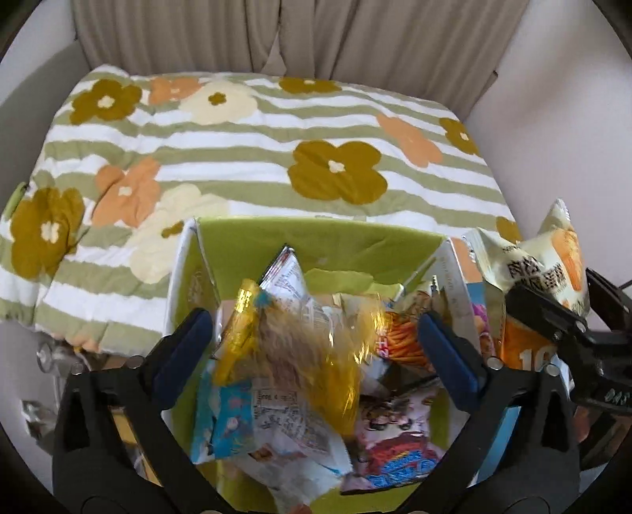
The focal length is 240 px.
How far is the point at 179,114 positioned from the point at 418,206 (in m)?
0.82

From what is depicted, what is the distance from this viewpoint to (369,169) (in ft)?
2.13

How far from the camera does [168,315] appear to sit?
0.455 ft

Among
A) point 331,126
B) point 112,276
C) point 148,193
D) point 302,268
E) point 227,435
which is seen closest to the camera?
point 227,435

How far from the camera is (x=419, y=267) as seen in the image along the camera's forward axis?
0.27 meters

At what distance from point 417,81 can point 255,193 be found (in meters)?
1.19

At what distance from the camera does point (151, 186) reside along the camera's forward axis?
1.728 ft

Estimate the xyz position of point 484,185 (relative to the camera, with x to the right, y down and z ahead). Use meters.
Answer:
(0.703, -0.237, 0.816)

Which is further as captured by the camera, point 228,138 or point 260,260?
point 228,138

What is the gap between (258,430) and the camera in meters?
0.13

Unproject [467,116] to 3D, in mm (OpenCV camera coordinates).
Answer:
(916, -756, 1110)

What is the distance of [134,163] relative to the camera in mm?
548

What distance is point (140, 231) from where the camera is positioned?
469 millimetres

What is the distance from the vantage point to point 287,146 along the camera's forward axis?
0.69m

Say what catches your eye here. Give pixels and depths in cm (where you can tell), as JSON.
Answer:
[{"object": "quilted bedspread", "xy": [257, 150], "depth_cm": 64.7}, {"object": "open green box", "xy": [328, 240], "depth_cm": 22.8}, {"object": "crinkled gold-foil snack packet", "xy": [300, 348]}, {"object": "red-and-blue cartoon pack", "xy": [399, 451]}, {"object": "blue-and-white printed pack", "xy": [225, 423], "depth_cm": 12.7}]

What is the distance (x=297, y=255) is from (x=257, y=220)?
0.06m

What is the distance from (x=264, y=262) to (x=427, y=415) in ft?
0.69
